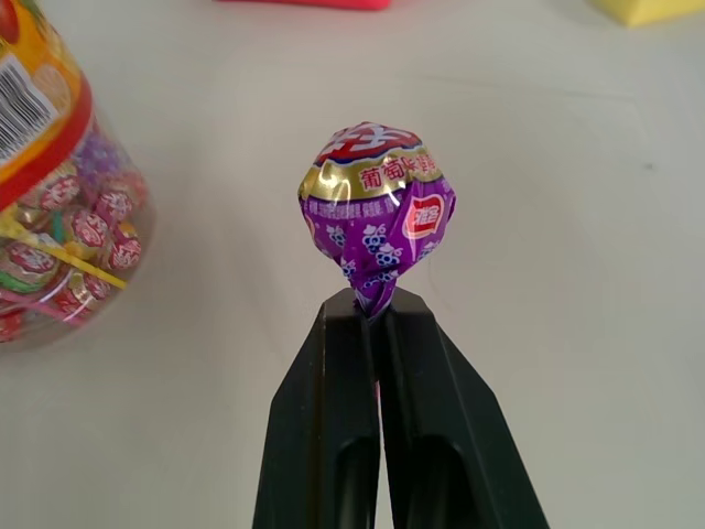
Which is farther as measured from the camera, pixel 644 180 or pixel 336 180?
pixel 644 180

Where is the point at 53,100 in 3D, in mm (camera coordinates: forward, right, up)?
(154, -104, 58)

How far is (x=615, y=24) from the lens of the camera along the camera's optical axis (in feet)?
1.10

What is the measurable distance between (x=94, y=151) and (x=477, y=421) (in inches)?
7.46

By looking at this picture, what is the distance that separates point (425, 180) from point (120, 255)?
7.40 inches

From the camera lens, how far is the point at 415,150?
0.08 metres

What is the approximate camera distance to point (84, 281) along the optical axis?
8.00 inches

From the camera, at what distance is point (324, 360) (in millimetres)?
71

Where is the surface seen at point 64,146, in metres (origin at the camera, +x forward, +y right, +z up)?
(0.164, -0.106, 0.044)

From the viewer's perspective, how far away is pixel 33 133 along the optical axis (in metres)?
0.15

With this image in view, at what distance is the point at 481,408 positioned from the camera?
0.210ft

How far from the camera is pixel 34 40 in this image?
144mm

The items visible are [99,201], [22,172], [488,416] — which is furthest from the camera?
[99,201]

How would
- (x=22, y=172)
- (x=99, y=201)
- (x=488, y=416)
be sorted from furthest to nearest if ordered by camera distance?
(x=99, y=201), (x=22, y=172), (x=488, y=416)

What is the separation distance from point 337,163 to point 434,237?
0.02 m

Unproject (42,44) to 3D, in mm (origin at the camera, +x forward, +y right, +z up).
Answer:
(148, -103, 75)

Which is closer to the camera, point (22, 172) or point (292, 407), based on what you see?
point (292, 407)

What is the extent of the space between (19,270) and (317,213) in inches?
6.21

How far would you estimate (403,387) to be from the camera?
0.07 m

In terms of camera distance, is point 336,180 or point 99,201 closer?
point 336,180

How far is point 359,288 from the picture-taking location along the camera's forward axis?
0.08 metres
